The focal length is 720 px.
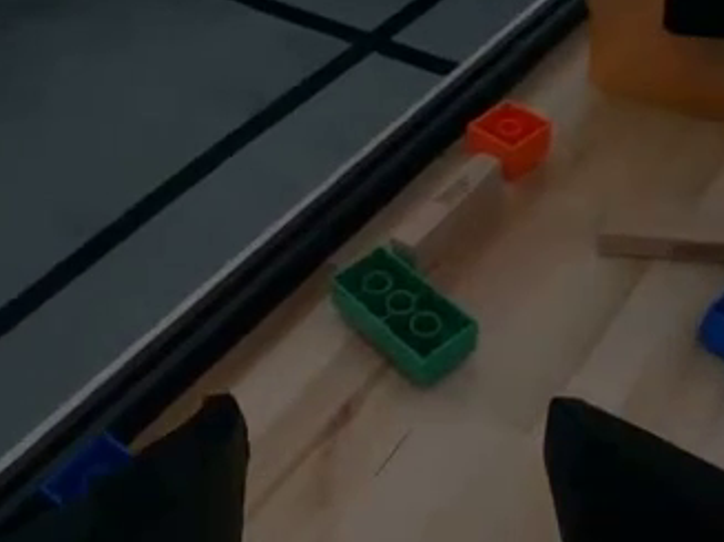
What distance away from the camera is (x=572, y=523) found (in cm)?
9.7

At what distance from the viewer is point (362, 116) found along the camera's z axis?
180.4 cm

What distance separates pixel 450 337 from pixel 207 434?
0.703 feet

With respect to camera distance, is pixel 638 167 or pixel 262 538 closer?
pixel 262 538

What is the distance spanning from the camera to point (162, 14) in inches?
89.15

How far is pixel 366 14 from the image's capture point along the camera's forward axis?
2138 millimetres

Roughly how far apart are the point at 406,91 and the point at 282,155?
37.4cm

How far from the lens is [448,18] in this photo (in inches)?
82.17

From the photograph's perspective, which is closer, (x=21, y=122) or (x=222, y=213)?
(x=222, y=213)

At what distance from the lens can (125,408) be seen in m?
0.294

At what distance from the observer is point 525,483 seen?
27.5cm

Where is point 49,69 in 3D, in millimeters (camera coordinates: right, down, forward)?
(-921, -591, 2111)

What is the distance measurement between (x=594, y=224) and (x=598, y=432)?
28.9 centimetres

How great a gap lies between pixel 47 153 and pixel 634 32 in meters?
1.732

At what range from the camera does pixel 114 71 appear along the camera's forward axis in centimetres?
206.6

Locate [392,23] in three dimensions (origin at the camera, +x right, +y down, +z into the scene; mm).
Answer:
(85, -706, 2095)

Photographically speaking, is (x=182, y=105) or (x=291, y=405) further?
(x=182, y=105)

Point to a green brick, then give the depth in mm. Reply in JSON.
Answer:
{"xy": [406, 317], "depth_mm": 308}
